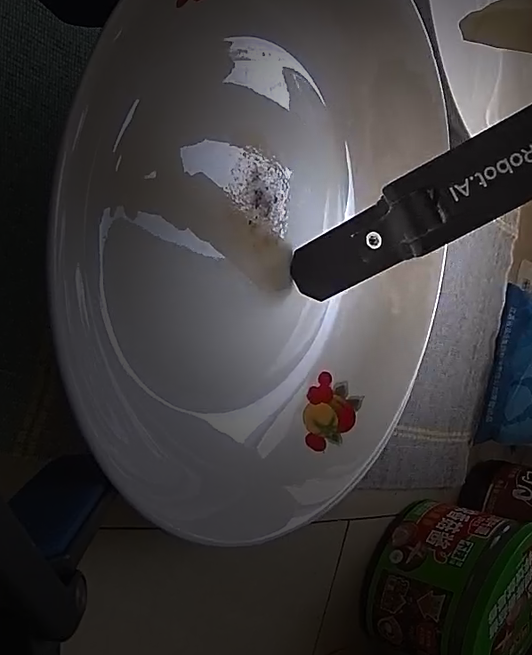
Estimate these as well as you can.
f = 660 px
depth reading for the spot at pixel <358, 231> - 15.6cm
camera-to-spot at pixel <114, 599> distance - 22.1cm
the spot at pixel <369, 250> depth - 15.5cm
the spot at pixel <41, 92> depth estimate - 17.4cm
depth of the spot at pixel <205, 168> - 16.2cm
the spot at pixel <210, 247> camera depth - 16.5cm
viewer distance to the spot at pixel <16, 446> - 18.4cm
